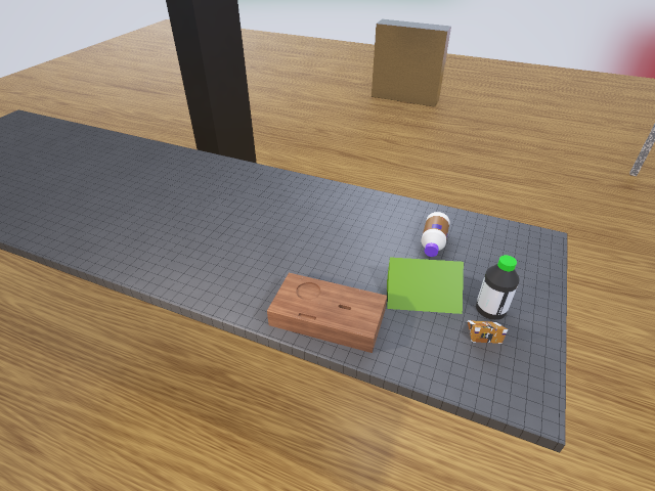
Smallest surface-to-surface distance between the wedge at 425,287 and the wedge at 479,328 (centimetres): 1.8
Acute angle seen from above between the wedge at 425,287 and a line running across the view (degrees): 5
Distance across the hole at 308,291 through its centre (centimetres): 4.9
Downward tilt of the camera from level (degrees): 40
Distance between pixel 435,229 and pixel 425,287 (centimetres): 16.9
